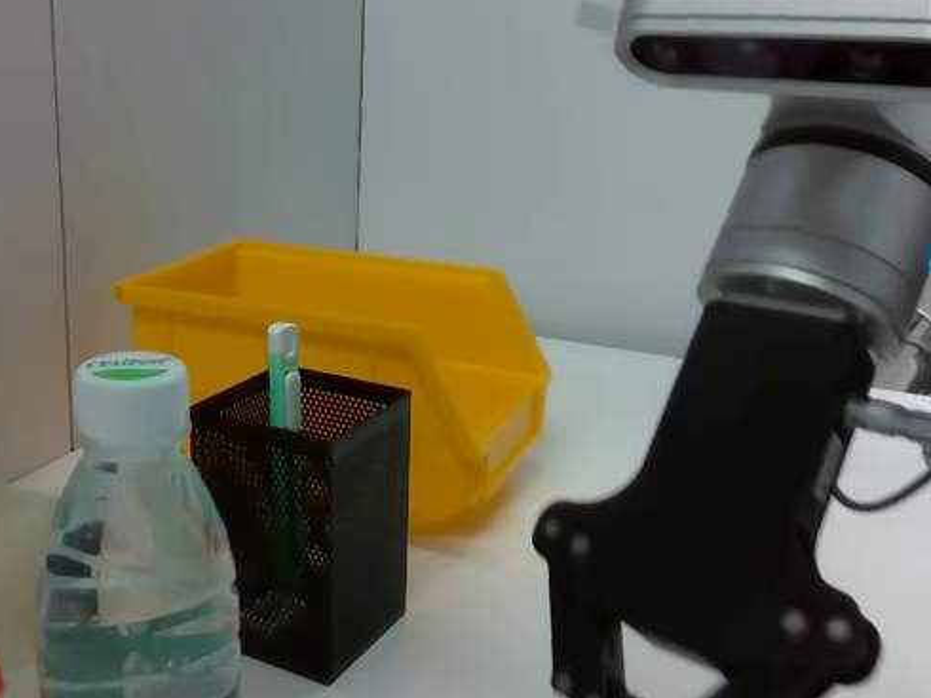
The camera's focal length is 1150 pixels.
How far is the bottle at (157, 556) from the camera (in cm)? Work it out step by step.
Actual span: about 5.2 cm
Edge pixels: (46, 556), (230, 556)
Span in the image = 230 - 46 = 184 px
Depth = focal length * actual span / span in the image = 1150 * 5.2 / 184 = 32.5 cm
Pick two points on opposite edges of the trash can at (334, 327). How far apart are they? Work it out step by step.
Actual span: about 23.4 cm
Edge pixels: (207, 249), (529, 448)
Span in the image = sqrt((529 - 207)^2 + (448 - 249)^2) = 379 px
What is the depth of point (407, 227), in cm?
104.0
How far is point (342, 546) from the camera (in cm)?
47.6
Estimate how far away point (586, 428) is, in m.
0.773
